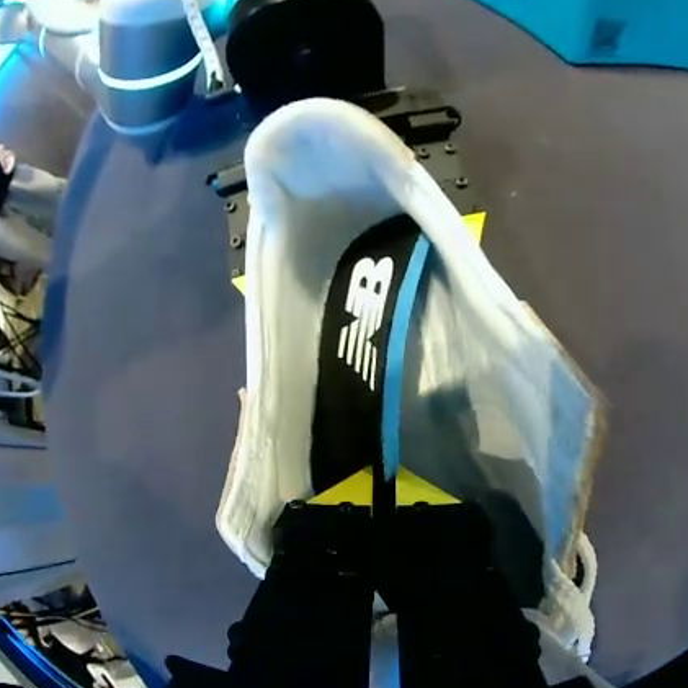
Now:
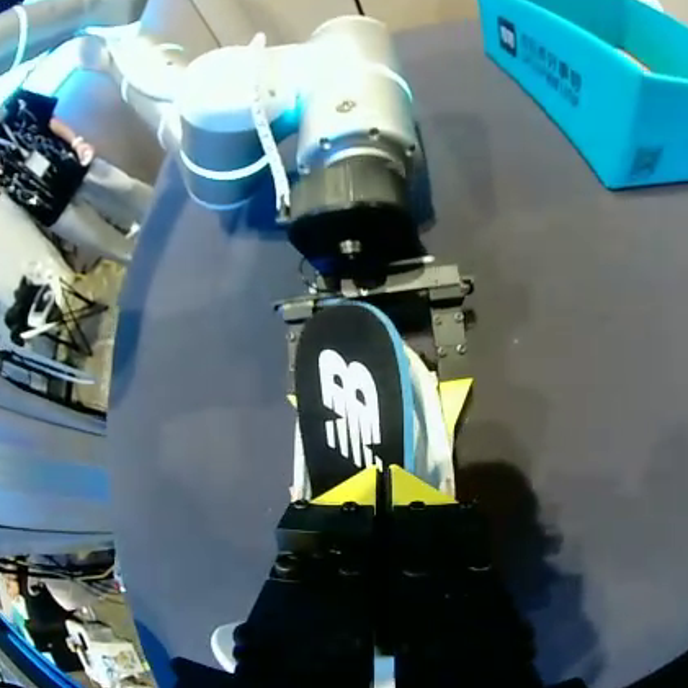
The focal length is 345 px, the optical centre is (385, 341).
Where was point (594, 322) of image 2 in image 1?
[593, 175]
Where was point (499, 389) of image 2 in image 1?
[509, 249]
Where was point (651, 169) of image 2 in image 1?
[612, 45]
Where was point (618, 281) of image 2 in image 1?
[606, 140]
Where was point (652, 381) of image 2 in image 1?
[670, 234]
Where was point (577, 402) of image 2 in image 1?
[602, 257]
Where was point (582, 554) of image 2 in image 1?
[652, 441]
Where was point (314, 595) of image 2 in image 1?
on the gripper
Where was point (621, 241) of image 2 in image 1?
[598, 106]
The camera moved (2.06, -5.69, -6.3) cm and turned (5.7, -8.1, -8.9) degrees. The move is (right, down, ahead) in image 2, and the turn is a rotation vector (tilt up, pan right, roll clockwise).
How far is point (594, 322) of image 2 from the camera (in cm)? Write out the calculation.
Match in image 1: (593, 175)
Lens distortion: too large to triangulate
Depth ≈ 23.6 cm
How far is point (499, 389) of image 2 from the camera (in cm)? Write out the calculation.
Match in image 1: (509, 249)
Lens distortion: too large to triangulate
Depth ≈ 24.1 cm
